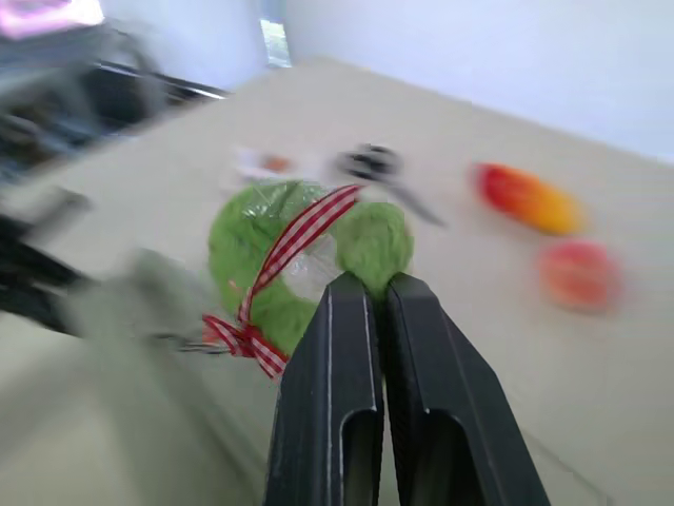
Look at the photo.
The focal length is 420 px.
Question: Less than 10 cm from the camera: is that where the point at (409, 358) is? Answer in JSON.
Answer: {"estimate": true}

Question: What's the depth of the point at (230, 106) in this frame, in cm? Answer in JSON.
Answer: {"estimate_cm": 76.5}

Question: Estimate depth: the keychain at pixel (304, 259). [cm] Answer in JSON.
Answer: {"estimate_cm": 13.1}

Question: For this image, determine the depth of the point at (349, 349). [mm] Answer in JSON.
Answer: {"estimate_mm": 65}

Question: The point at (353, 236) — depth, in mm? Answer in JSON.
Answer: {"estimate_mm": 98}

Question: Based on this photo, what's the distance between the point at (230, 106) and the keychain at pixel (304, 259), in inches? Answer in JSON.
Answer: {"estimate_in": 28.1}

